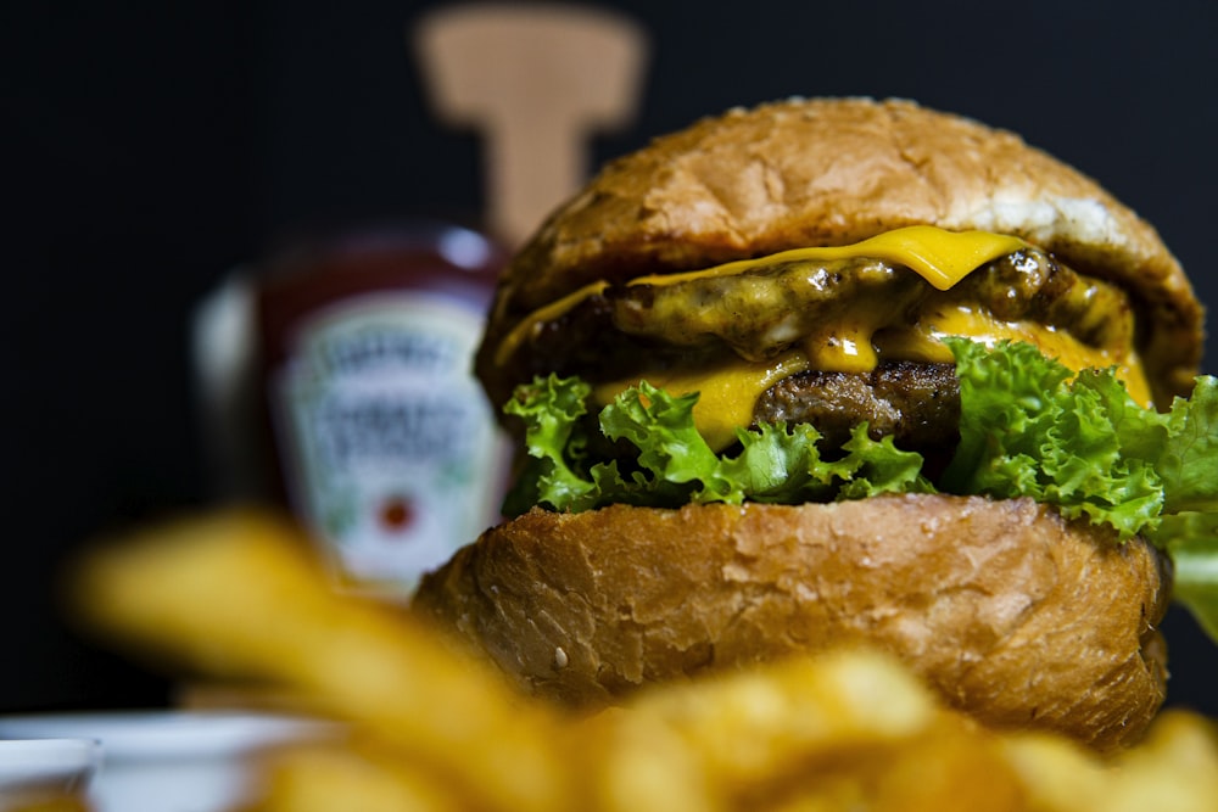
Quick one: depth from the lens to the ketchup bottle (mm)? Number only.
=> 593
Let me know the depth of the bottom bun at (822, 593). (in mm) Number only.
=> 264
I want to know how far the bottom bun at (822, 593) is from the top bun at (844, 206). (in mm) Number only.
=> 56
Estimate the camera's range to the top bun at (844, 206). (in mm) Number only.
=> 279
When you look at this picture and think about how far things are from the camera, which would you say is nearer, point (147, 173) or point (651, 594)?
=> point (651, 594)
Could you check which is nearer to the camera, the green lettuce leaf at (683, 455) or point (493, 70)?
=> green lettuce leaf at (683, 455)
